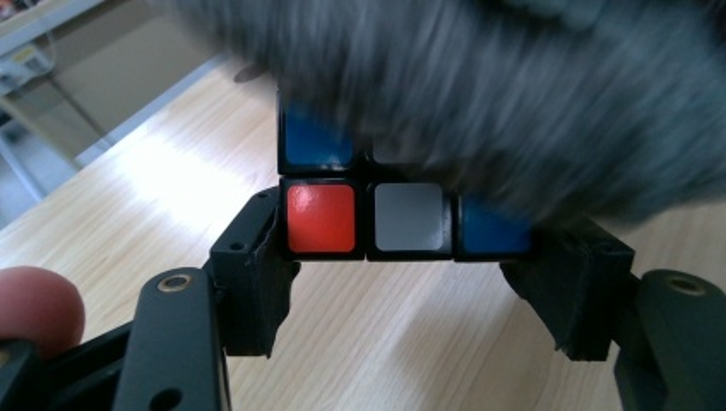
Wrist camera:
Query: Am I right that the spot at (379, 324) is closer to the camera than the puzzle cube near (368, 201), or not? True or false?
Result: false
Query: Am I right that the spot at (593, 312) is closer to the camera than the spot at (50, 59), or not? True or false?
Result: true
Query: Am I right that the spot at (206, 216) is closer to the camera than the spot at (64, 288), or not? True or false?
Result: false
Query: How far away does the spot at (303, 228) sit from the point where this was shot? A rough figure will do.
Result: around 3 in
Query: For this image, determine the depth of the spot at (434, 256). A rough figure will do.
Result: around 3 in
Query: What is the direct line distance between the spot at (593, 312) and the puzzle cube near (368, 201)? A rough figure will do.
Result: around 2 in
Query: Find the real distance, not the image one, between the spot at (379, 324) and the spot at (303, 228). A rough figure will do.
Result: around 4 in
